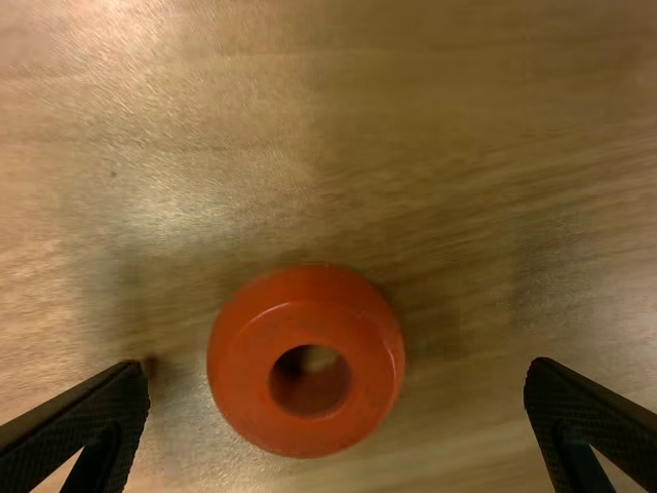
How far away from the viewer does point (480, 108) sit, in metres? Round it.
Its depth is about 0.09 metres.
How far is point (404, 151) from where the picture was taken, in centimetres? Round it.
It's about 9 centimetres away.
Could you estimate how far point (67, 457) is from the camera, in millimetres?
That's 61 millimetres.
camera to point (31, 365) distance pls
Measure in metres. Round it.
Point (31, 365) sits about 0.10 metres away.
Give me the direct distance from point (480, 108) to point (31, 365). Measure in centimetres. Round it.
Around 12 centimetres.
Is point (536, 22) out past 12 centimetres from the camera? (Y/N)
N
